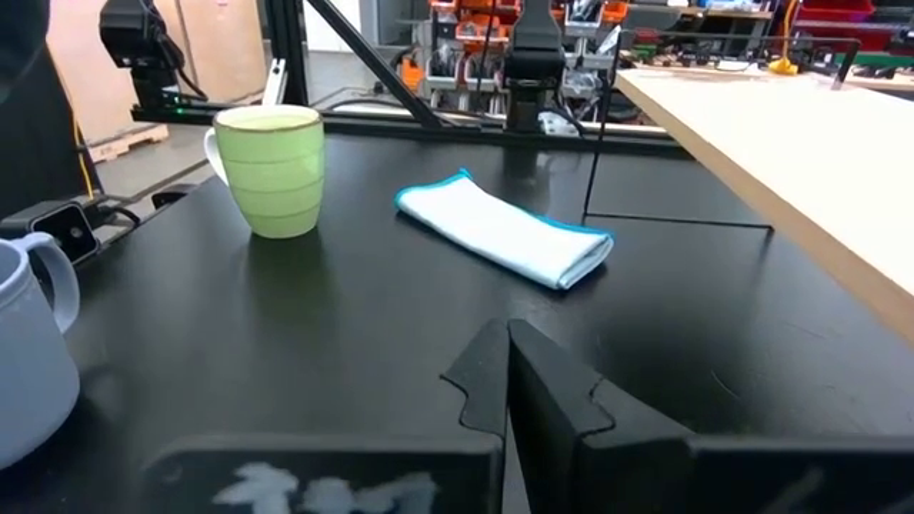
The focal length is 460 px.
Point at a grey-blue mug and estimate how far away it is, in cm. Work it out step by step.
Pixel: (39, 376)
Endpoints: (39, 233), (39, 444)
Apparent span = 444 − 233 = 211 px
Physical span ≈ 11.2 cm
Depth = focal length × physical span ÷ apparent span = 460 × 11.2 ÷ 211 = 24.4 cm
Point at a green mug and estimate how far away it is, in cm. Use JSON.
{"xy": [264, 137], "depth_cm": 38.0}
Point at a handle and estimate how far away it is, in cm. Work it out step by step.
Pixel: (43, 237)
Endpoints: (30, 234), (76, 316)
Apparent span = √((76 − 30)² + (316 − 234)²) = 94 px
Physical span ≈ 5.3 cm
Depth = focal length × physical span ÷ apparent span = 460 × 5.3 ÷ 94 = 25.9 cm
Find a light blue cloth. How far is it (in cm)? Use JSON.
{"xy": [550, 250], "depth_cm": 41.7}
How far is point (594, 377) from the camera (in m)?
0.071
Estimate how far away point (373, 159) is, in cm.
66.0
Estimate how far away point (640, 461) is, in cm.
4.1
